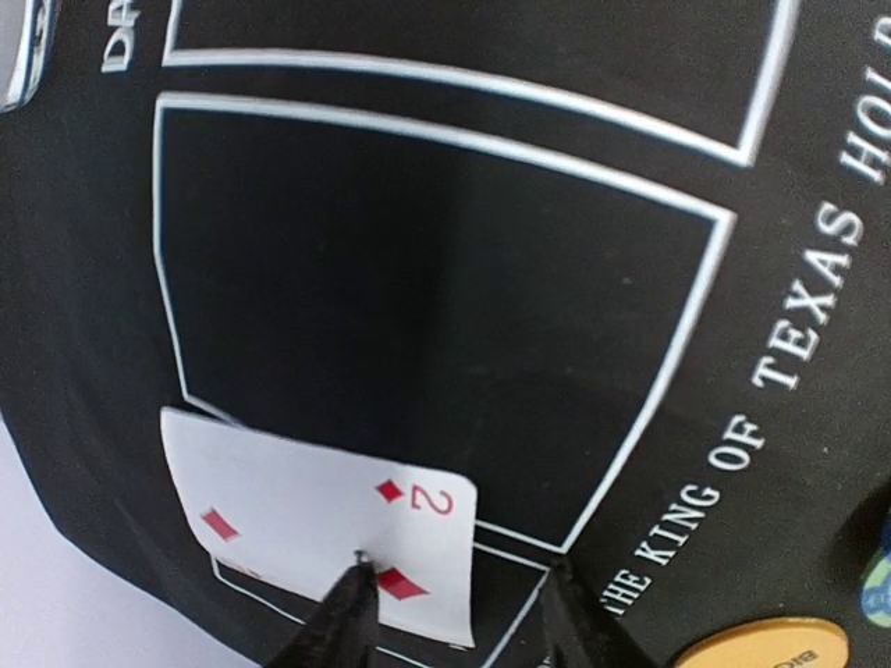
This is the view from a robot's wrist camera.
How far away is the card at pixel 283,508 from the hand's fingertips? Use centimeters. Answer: 4.7
